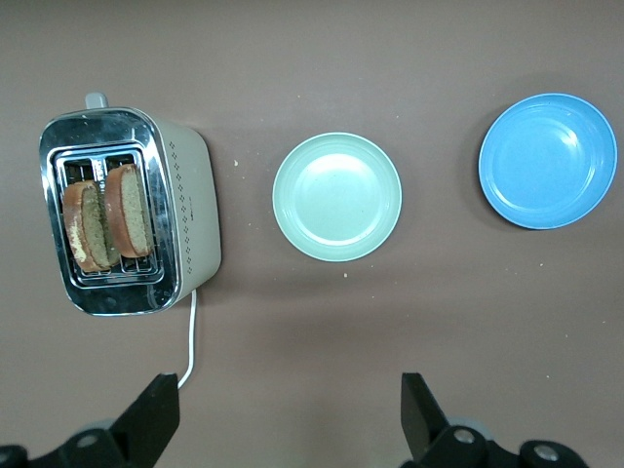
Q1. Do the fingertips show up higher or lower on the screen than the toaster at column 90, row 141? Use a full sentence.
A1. In the photo, the fingertips appear lower than the toaster at column 90, row 141.

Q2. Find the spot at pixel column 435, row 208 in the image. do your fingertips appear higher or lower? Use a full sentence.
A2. In the image, the fingertips appear lower than the spot at pixel column 435, row 208.

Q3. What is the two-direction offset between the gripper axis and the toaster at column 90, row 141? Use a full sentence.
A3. Move the gripper 251 millimeters to the left and 150 millimeters up.

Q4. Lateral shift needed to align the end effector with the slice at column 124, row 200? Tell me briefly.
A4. Maybe 197 millimeters to the left.

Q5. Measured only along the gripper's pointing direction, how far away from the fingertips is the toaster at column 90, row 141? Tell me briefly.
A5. About 284 millimeters, forward only.

